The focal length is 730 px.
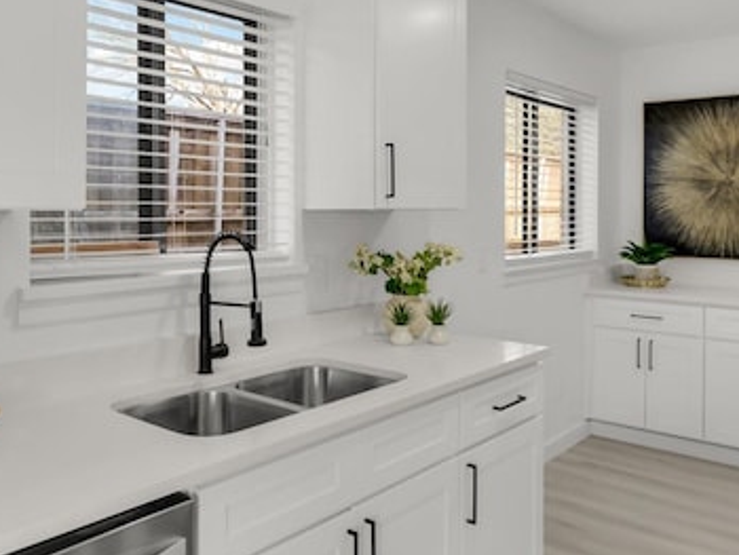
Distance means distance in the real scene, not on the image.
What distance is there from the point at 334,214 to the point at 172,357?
85 centimetres

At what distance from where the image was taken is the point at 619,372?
176 inches

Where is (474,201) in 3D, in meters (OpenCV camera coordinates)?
(0.49, -0.37, 3.46)

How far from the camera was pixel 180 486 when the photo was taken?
53.8 inches

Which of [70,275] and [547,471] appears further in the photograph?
[547,471]

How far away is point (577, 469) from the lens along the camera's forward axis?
4.05 metres

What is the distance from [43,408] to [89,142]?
71 cm

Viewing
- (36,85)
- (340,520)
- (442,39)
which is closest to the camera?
(36,85)

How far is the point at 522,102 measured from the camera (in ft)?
13.1

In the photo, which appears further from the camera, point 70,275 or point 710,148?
point 710,148

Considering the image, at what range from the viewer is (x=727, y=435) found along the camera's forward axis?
414 centimetres

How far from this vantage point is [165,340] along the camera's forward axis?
6.81 feet

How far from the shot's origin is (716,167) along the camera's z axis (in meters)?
4.58

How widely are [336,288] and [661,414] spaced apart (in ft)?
8.35

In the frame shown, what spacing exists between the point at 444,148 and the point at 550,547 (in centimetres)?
171

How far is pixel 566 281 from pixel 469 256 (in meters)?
1.10

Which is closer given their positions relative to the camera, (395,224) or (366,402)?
(366,402)

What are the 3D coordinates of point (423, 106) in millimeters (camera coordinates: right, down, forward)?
(188, -605, 2534)

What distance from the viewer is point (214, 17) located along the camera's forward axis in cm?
225

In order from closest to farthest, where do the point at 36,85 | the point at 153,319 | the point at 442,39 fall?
the point at 36,85, the point at 153,319, the point at 442,39

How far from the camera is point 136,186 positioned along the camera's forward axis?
206 cm

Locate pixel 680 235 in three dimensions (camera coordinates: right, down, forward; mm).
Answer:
(1985, -283, 4748)

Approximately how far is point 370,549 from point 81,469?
77 centimetres
